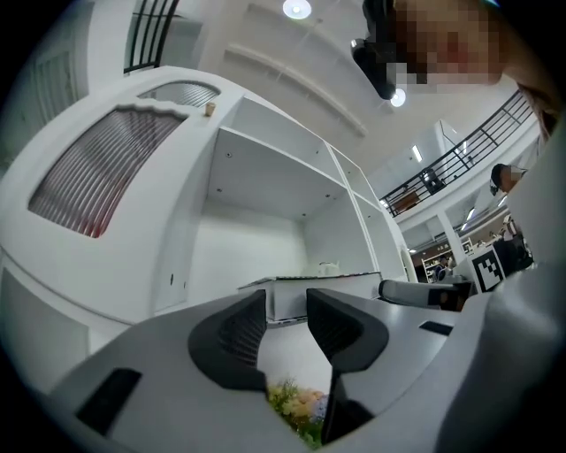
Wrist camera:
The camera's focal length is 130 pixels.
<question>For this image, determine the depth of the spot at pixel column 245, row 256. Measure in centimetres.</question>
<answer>roughly 37.9 centimetres</answer>
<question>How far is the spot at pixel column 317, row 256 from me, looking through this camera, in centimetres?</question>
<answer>roughly 44.9 centimetres</answer>
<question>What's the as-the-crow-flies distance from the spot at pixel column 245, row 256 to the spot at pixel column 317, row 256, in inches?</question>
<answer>roughly 9.6 inches</answer>
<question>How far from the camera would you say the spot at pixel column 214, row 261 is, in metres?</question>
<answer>roughly 0.327 metres</answer>
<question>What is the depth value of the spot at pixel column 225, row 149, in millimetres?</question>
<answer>roughly 250 millimetres</answer>
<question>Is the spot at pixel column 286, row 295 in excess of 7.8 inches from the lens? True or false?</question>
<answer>false</answer>
